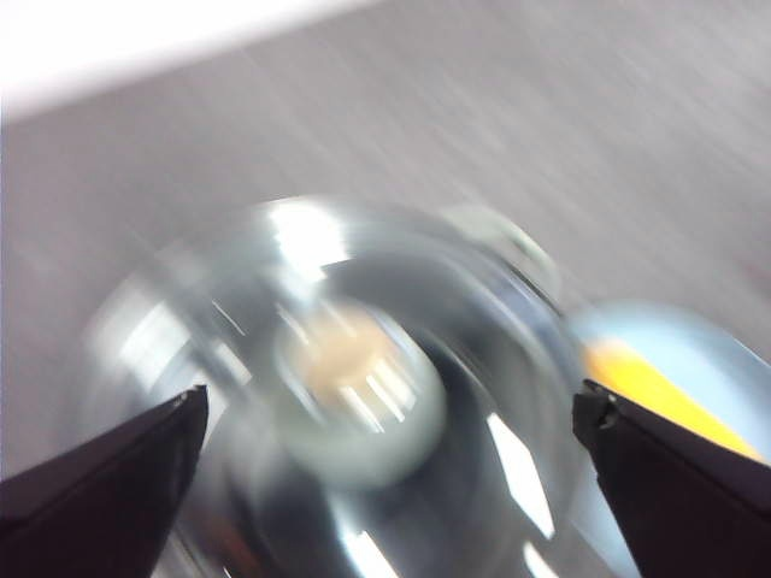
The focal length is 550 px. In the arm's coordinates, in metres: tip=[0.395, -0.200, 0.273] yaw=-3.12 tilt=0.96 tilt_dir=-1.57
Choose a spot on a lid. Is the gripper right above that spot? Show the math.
Lid: pixel (351, 385)
Spot straight below the gripper: (384, 561)
Gap right in the picture ≈ -0.016 m
Gap up in the picture ≈ 0.046 m
Picture right, in the arm's axes = (cos(yaw), sin(yaw)) = (cos(-3.12), sin(-3.12)) = (-1.000, -0.022)
Picture up, in the arm's axes = (-sin(yaw), cos(yaw)) = (0.022, -1.000)
Move = gap right · picture right + gap up · picture up = -0.016 · (-1.000, -0.022) + 0.046 · (0.022, -1.000) = (0.017, -0.046) m
New position = tip + move = (0.395, -0.200) + (0.017, -0.046) = (0.412, -0.246) m
Distance to move = √(0.017² + (-0.046)²) = 0.049 m
Lined up (within 0.02 m)? 0.049 ≥ 0.02, so no
